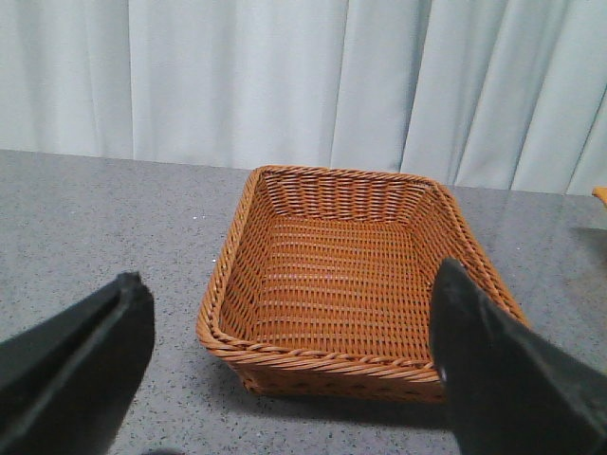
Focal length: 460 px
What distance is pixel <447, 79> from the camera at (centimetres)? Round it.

69 centimetres

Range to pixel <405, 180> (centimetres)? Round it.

60 centimetres

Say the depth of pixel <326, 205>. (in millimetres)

603 millimetres

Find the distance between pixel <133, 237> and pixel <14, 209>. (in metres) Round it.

0.17 metres

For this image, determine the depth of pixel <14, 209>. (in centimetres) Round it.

58 centimetres

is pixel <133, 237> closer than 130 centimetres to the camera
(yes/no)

Yes

